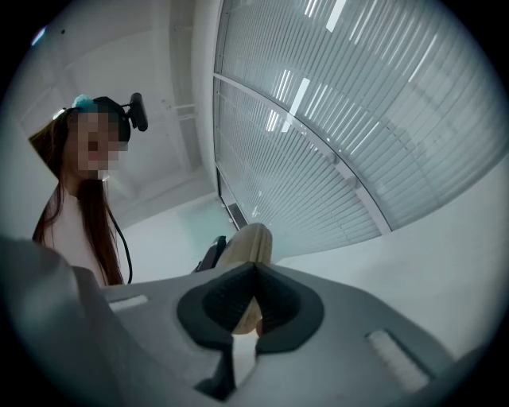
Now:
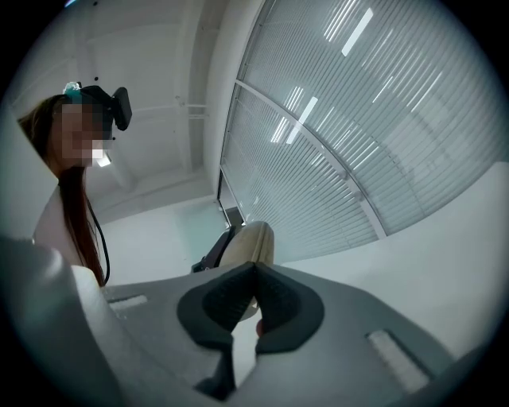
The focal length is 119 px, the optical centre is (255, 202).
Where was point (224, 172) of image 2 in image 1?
[220, 169]
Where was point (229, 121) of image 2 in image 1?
[217, 116]
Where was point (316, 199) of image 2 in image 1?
[309, 191]
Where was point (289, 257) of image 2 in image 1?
[290, 253]
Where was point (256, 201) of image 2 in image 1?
[252, 197]
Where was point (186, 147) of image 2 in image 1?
[182, 148]
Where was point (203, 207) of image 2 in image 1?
[205, 206]
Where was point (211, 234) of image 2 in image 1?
[217, 232]
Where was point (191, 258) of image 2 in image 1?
[199, 258]
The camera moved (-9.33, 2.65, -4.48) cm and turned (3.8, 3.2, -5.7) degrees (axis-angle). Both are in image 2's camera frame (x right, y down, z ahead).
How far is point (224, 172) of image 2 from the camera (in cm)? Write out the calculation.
Same point in image 1: (220, 169)
Lens distortion: small
With the camera's turn undone = (220, 169) rotated by (-3.8, -3.2, 5.7) degrees = (216, 173)
Parallax in x = 216 - 224 = -8 px, too small to triangulate
Depth ≈ 171.8 cm
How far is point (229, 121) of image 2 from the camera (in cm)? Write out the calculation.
Same point in image 1: (217, 116)
Lens distortion: too large to triangulate
Depth ≈ 116.5 cm
